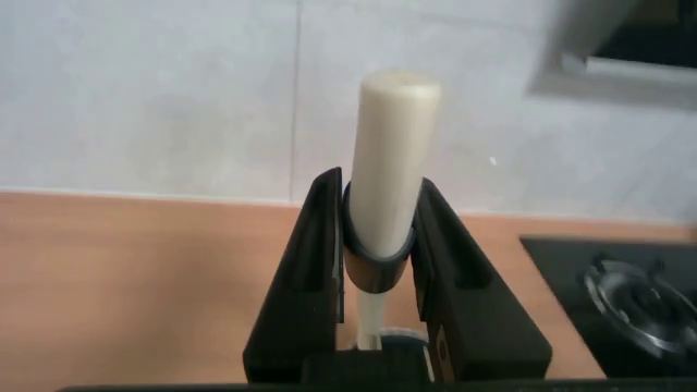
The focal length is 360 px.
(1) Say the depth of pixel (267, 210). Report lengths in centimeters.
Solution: 75.1 cm
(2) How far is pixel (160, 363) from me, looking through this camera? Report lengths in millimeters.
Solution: 482 mm
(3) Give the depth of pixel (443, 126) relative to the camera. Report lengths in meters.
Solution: 0.728 m
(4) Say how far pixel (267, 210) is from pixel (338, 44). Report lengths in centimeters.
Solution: 36.1 cm
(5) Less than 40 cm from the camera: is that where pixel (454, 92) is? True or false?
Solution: false
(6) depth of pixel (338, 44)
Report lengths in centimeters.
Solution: 60.3 cm
